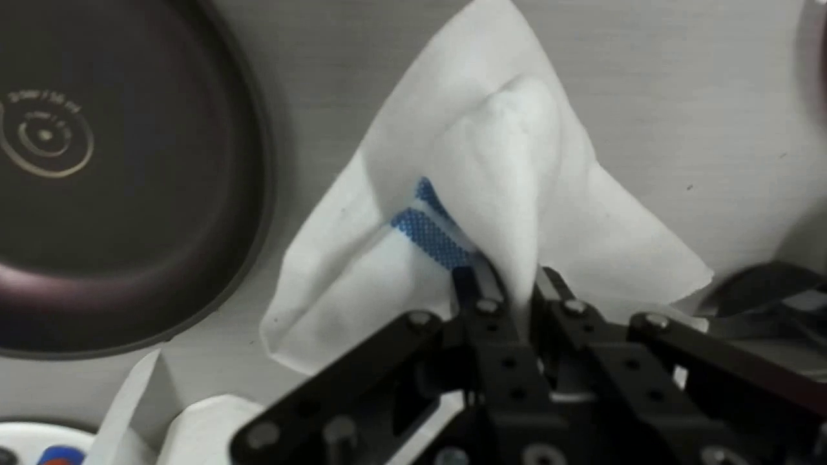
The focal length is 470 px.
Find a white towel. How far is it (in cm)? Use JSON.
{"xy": [472, 176], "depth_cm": 15.0}
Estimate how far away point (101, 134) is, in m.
0.34
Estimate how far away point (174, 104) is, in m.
0.33
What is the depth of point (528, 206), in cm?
14.7
